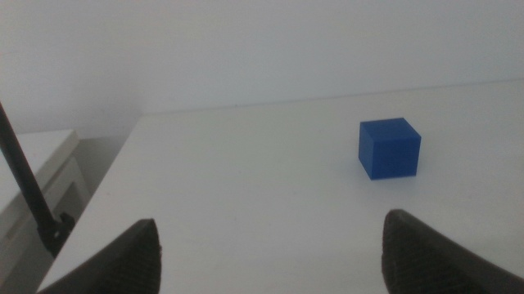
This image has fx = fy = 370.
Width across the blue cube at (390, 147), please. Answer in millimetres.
About 68 millimetres

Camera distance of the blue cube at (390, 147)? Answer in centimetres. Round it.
About 38 centimetres

